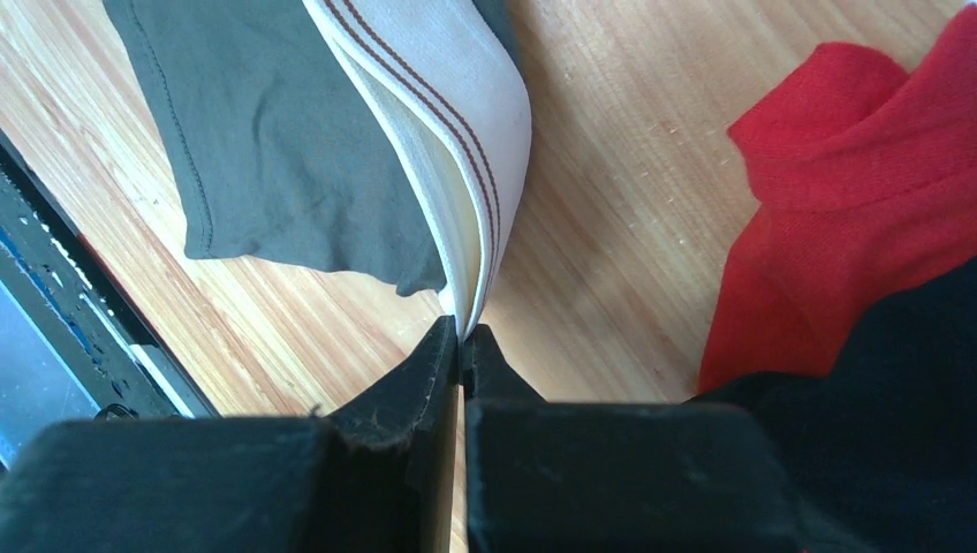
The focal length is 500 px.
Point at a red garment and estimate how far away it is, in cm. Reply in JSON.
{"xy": [856, 141], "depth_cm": 7.6}
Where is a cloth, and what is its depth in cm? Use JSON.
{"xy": [418, 51], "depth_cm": 10.6}
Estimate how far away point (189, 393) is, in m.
0.312
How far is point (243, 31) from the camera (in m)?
0.175
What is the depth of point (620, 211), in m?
0.134
